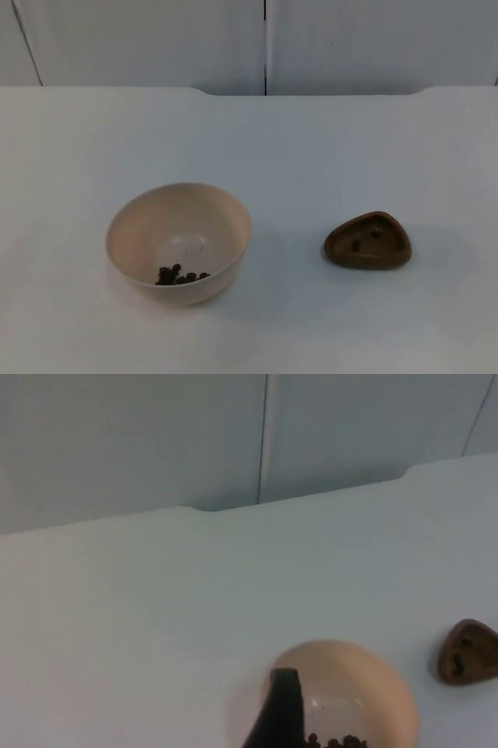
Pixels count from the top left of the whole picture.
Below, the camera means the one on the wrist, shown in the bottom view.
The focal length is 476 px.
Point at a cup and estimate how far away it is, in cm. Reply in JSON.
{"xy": [467, 651], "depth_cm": 56.8}
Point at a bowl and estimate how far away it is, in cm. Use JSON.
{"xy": [350, 679], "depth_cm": 49.6}
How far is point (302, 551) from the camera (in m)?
0.683
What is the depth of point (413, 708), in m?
0.439
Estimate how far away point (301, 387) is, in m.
0.656
